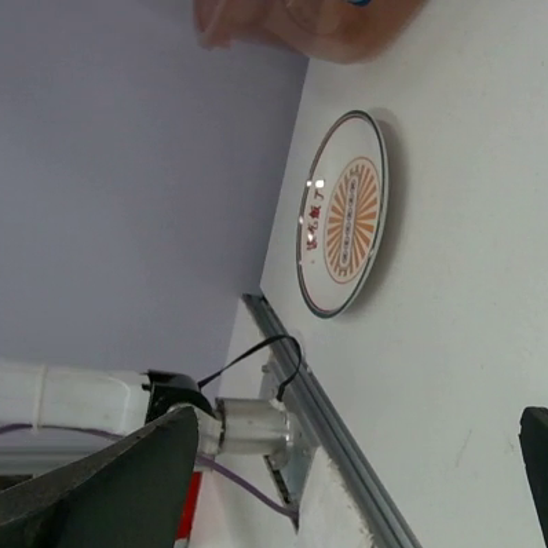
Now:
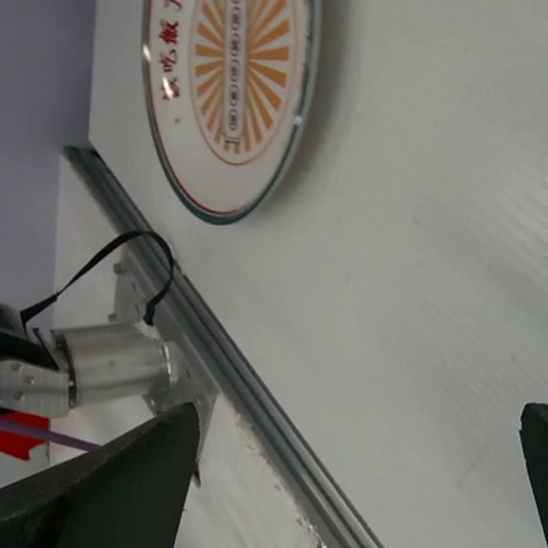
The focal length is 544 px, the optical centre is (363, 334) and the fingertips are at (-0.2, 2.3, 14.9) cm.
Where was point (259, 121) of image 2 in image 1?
[358, 255]
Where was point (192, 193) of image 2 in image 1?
[315, 302]
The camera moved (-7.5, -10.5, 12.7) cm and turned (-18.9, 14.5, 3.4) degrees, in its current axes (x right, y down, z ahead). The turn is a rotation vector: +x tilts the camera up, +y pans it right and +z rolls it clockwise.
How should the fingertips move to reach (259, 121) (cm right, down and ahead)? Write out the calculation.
Same point in image 1: (358, 255)
Lens distortion: small
Corrected for the turn = (358, 255) rotated by (18.9, -14.5, -3.4) degrees = (195, 52)
Parallax in y = 52 − 121 = -69 px
Pixels from centre = 52 − 334 = -282 px
Depth = (focal length × move down − pixels from centre × move ahead) / parallax = (544 × (-10.5) − (-282) × 12.7) / (-69) = (-5712 − (-3581.4)) / (-69) = -2130.6 / (-69) = 30.9 cm
Right of the camera = (x − centre x) × depth / focal length = (259 − 363) × 30.9 / 544 = -5.9 cm
Down from the camera = (y − centre y) × depth / focal length = (121 − 334) × 30.9 / 544 = -12.1 cm
From the fingertips = (right, down, depth) − fingertips = (-5.9, -12.1, 30.9) − (-0.2, 2.3, 14.9) = (-5.7, -14.4, 16.0) cm
Between the fingers? no
